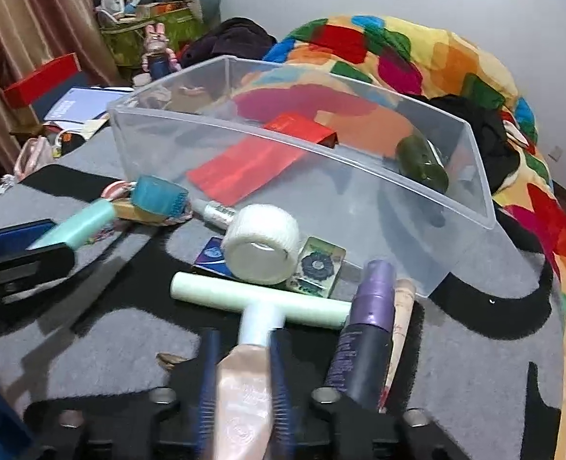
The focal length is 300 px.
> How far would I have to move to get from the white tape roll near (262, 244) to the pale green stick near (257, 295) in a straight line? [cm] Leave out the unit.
2.8
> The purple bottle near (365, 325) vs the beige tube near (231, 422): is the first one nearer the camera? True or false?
false
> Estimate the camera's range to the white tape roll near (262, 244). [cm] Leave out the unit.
14.2
